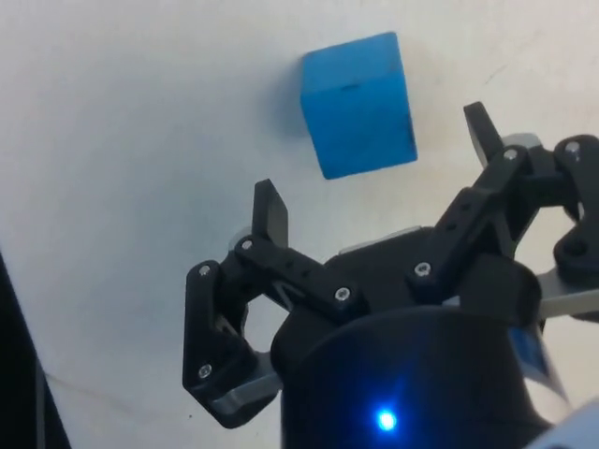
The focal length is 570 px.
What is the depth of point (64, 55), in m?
0.312
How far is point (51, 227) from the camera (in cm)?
39.0
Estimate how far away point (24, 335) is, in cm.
46.3
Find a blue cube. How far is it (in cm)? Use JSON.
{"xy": [354, 94], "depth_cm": 26.3}
